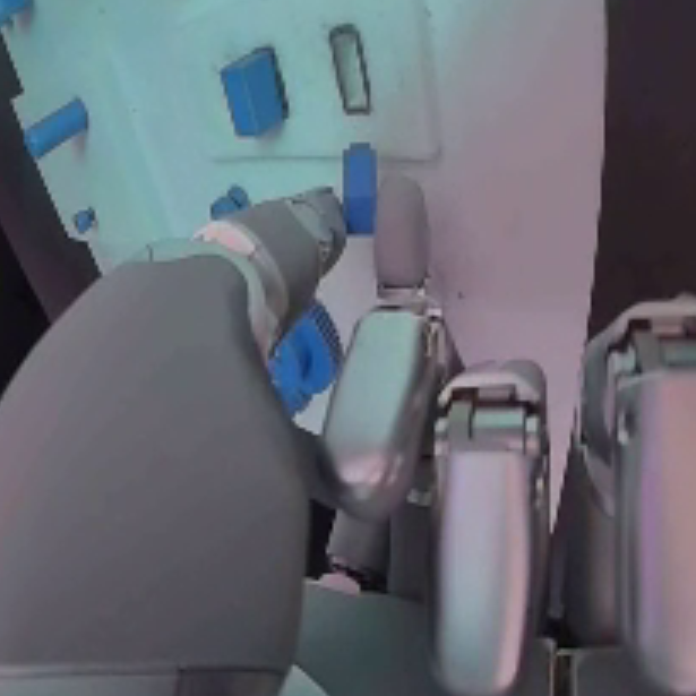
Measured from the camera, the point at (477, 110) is 13.9 cm away.
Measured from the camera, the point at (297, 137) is 17.5 cm away.
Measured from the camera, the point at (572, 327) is 16.5 cm away.
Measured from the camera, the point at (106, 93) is 22.7 cm away.
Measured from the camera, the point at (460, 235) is 17.0 cm away.
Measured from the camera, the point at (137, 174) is 25.3 cm away.
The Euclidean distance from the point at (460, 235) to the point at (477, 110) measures 4.1 cm.
